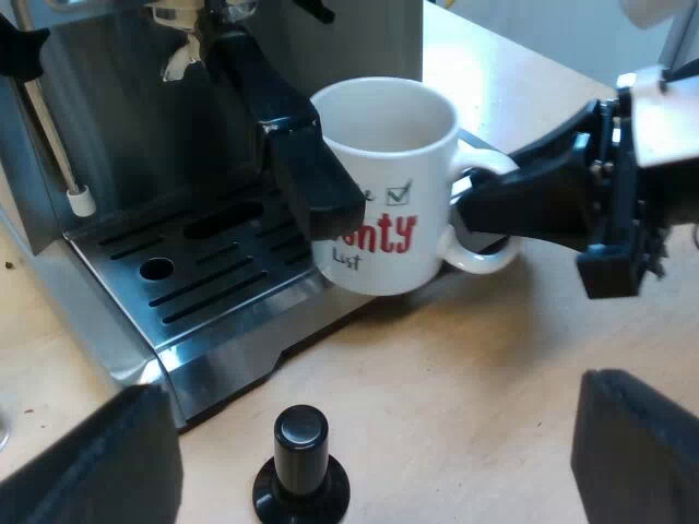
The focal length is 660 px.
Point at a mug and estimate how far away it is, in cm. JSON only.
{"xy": [382, 164], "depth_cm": 30.9}
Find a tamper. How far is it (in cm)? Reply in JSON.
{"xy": [300, 453], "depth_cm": 29.0}
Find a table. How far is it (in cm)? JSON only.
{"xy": [470, 371], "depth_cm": 41.1}
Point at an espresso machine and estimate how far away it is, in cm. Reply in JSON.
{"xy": [120, 109], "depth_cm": 37.0}
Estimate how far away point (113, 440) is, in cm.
9.4
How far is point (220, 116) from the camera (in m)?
0.42
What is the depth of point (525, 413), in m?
0.39
